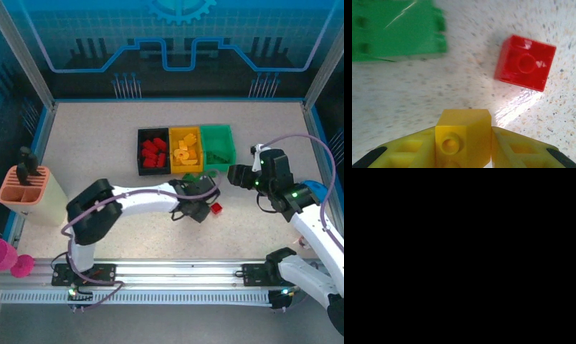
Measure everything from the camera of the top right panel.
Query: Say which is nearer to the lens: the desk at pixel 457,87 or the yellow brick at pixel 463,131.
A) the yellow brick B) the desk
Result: A
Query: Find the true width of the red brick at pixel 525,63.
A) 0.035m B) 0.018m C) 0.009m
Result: A
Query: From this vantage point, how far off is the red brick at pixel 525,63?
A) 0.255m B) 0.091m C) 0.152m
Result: B
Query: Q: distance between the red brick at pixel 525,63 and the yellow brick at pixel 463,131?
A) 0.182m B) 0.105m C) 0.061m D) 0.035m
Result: C
